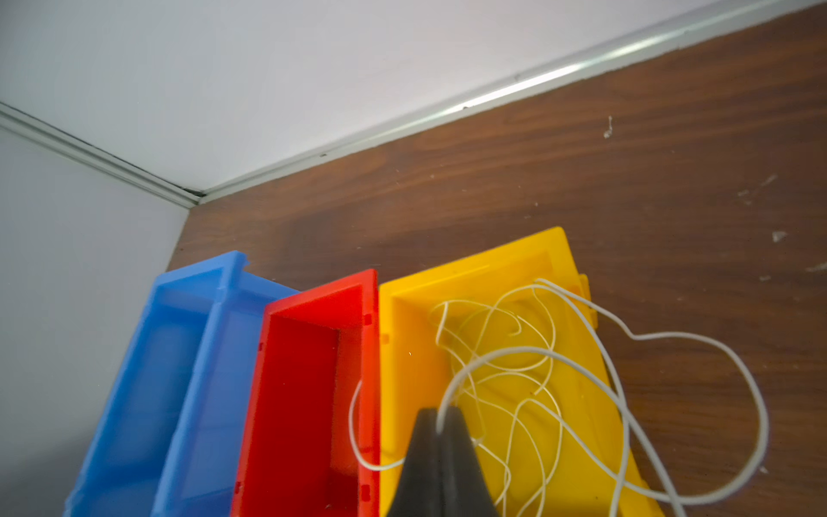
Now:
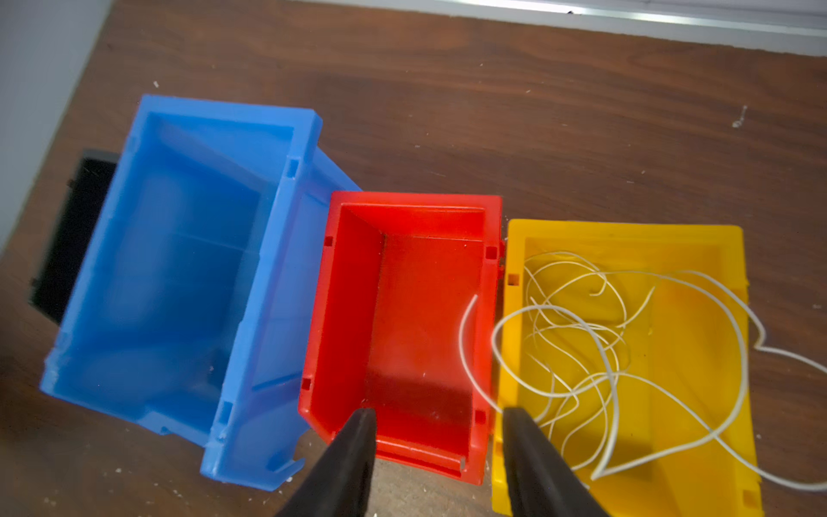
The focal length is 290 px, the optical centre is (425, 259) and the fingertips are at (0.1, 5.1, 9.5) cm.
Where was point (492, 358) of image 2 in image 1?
[377, 424]
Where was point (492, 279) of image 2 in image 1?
[370, 343]
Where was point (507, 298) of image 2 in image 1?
[382, 357]
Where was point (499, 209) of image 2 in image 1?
[372, 279]
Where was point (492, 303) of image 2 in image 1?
[371, 366]
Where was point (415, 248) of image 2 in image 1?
[355, 335]
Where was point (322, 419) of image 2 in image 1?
out of view
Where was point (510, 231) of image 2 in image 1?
[380, 295]
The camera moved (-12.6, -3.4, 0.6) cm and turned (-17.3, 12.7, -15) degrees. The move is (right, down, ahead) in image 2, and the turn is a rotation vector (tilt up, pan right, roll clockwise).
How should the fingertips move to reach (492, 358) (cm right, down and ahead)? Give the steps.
Match in image 1: (377, 424)
Lens distortion: small
Without the rotation = (377, 424) rotated by (17.3, -12.7, 15) degrees = (287, 306)
Parallax in x = 287 - 492 = -205 px
Pixels from centre = 287 - 425 = -138 px
Depth = (focal length * move right - pixels from centre * move ahead) / parallax = (290 * (-12.6) - (-138) * 0.6) / (-205) = (-3654 - (-82.8)) / (-205) = -3571.2 / (-205) = 17.4 cm
Right of the camera ~ 4.0 cm
Down from the camera ~ 5.5 cm
From the fingertips = (right, down, depth) - fingertips = (4.0, 5.5, 17.4) - (0.1, 5.1, 9.5) = (3.9, 0.4, 7.9) cm
Between the fingers? no
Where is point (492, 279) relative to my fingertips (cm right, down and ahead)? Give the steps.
Match in image 1: (370, 343)
Lens distortion: small
Without the rotation = (370, 343) rotated by (17.3, -12.7, 15) degrees = (293, 230)
Parallax in x = 293 - 492 = -199 px
Pixels from centre = 293 - 425 = -132 px
Depth = (focal length * move right - pixels from centre * move ahead) / parallax = (290 * (-12.6) - (-132) * 0.6) / (-199) = (-3654 - (-79.2)) / (-199) = -3574.8 / (-199) = 18.0 cm
Right of the camera = (x - centre x) * depth / focal length = (492 - 425) * 18.0 / 290 = 4.2 cm
Down from the camera = (y - centre y) * depth / focal length = (279 - 259) * 18.0 / 290 = 1.2 cm
From the fingertips = (right, down, depth) - fingertips = (4.2, 1.2, 18.0) - (0.1, 5.1, 9.5) = (4.1, -3.9, 8.5) cm
Between the fingers? no
